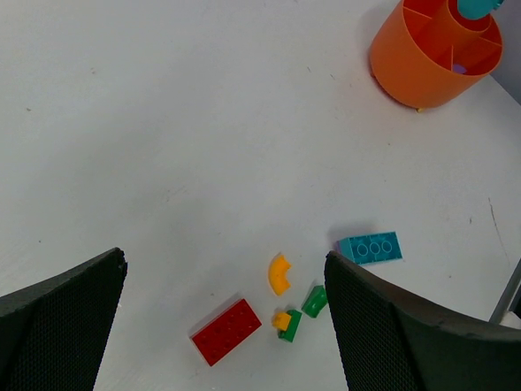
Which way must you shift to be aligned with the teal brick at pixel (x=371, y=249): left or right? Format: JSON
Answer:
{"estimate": "right"}
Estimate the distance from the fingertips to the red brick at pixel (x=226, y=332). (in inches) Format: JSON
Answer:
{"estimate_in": 8.0}
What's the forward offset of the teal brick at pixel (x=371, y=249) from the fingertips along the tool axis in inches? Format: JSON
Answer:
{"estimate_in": 5.2}
